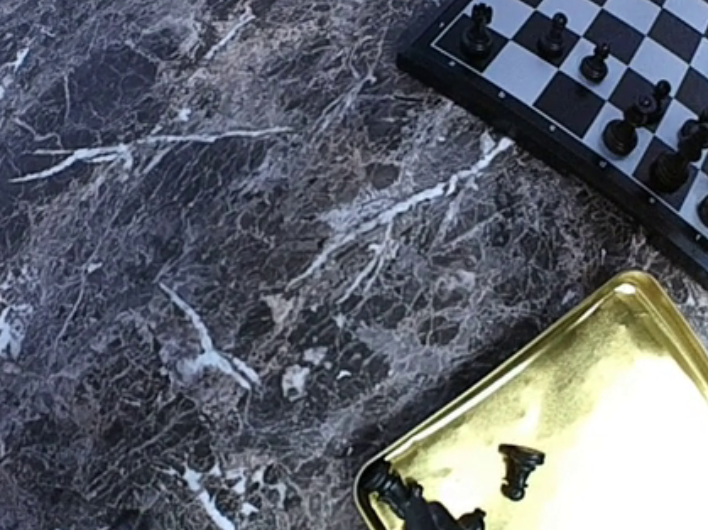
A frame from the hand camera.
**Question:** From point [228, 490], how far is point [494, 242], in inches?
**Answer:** 6.8 inches

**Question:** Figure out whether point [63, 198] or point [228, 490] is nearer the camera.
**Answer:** point [228, 490]

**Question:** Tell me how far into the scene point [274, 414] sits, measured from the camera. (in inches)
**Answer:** 10.2 inches

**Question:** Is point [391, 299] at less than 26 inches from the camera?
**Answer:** yes

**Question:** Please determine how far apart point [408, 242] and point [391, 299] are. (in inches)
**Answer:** 1.2 inches

